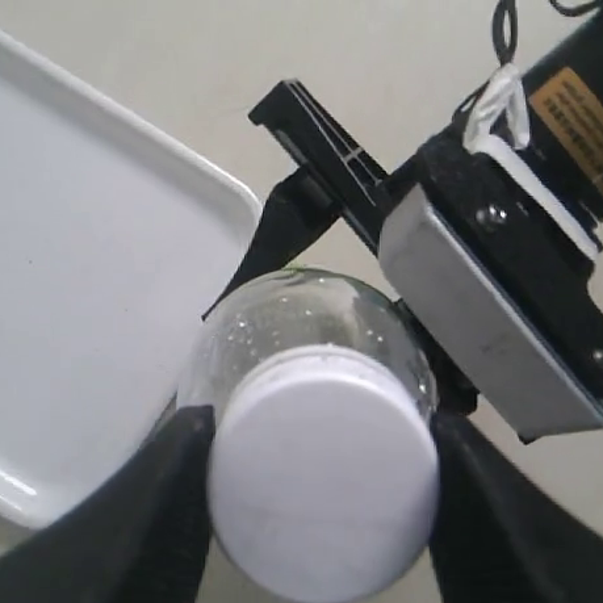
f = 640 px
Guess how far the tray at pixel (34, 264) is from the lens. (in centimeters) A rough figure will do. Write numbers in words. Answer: thirty-three centimetres
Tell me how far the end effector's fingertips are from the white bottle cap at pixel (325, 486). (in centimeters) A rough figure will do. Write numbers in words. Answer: two centimetres
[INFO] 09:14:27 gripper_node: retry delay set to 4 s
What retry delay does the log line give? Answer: 4 s
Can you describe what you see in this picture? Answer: A clear bottle with a white cap is held close to the camera, with a white tray on the left and a black and silver mechanical device on the right.
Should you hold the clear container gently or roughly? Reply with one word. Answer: Gently
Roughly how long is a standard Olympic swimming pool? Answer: 50 metres
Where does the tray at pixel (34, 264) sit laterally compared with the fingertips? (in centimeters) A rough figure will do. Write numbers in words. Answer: left: fifteen centimetres
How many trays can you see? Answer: Just one
